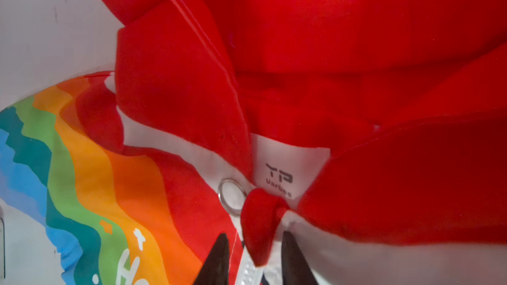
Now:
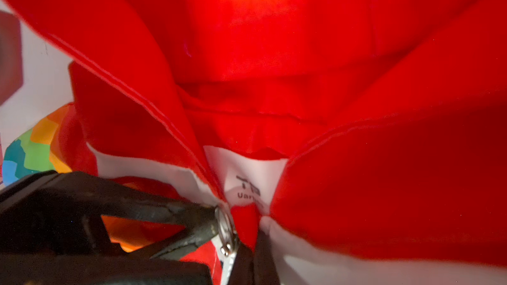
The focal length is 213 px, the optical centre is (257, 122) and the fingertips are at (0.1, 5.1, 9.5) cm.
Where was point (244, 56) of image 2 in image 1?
[296, 51]
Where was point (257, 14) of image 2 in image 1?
[314, 15]
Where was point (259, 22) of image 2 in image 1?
[314, 22]
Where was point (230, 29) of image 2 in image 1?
[285, 25]
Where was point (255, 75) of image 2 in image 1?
[304, 70]
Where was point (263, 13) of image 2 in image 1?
[319, 15]
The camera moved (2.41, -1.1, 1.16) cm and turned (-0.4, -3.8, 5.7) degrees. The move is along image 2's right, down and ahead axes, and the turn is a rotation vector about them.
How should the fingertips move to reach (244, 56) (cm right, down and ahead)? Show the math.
Same point in image 1: (296, 51)
Lens distortion: small
Corrected for the turn = (296, 51) rotated by (0.4, 3.8, -5.7) degrees = (303, 44)
Disparity in x = 303 - 244 = 59 px
Pixels from centre = 303 - 257 = 46 px
Depth = (focal length × move right - pixels from centre × move ahead) / disparity = (213 × 2.41 - 46 × 1.16) / 59 = (513.33 - 53.36) / 59 = 459.97 / 59 = 7.8 cm
Right of the camera = (x - centre x) × depth / focal length = (244 - 257) × 7.8 / 213 = -0.5 cm
Down from the camera = (y - centre y) × depth / focal length = (56 - 122) × 7.8 / 213 = -2.4 cm
From the fingertips = (right, down, depth) - fingertips = (-0.5, -2.4, 7.8) - (0.1, 5.1, 9.5) = (-0.6, -7.5, -1.7) cm
Between the fingers? no
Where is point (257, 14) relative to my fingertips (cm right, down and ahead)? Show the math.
Same point in image 1: (314, 15)
Lens distortion: small
Corrected for the turn = (314, 15) rotated by (0.4, 3.8, -5.7) degrees = (318, 5)
Disparity in x = 318 - 257 = 61 px
Pixels from centre = 318 - 257 = 61 px
Depth = (focal length × move right - pixels from centre × move ahead) / disparity = (213 × 2.41 - 61 × 1.16) / 61 = (513.33 - 70.76) / 61 = 442.57 / 61 = 7.3 cm
Right of the camera ≈ 0.0 cm
Down from the camera ≈ -3.4 cm
From the fingertips = (right, down, depth) - fingertips = (0.0, -3.4, 7.3) - (0.1, 5.1, 9.5) = (-0.1, -8.5, -2.2) cm
Between the fingers? no
